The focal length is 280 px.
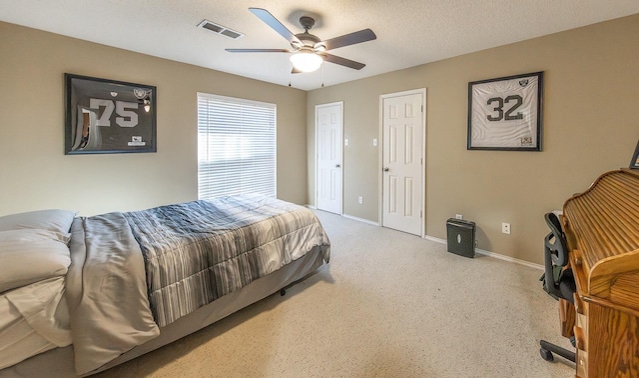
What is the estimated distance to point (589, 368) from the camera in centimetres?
86

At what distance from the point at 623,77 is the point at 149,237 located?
4.28 meters

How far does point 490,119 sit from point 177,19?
3.56 m

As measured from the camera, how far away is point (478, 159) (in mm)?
3490

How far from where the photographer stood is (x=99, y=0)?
2334mm

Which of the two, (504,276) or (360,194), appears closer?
(504,276)

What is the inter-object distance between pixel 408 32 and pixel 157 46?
289 cm

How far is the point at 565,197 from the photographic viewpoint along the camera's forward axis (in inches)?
114

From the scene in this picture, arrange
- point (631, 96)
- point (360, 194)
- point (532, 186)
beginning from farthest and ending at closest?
point (360, 194)
point (532, 186)
point (631, 96)

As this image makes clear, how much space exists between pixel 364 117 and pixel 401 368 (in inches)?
151

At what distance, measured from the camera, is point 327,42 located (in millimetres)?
2342

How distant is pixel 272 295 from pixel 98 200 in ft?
8.30

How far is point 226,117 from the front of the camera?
451 cm

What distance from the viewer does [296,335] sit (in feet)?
6.56

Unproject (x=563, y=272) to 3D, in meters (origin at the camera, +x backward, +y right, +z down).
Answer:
(-1.50, 1.32, 0.45)

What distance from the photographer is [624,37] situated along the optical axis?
2.53 m

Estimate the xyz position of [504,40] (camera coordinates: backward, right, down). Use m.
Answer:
(-3.07, 2.05, -1.64)

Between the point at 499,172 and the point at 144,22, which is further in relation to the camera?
the point at 499,172

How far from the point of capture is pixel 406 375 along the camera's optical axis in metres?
1.64

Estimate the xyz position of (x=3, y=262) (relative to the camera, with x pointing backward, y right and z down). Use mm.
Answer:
(-1302, -1479, 343)

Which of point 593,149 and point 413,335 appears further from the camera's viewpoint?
point 593,149

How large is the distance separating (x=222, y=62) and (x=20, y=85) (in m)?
2.11

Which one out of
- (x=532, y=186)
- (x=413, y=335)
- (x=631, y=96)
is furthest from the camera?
(x=532, y=186)
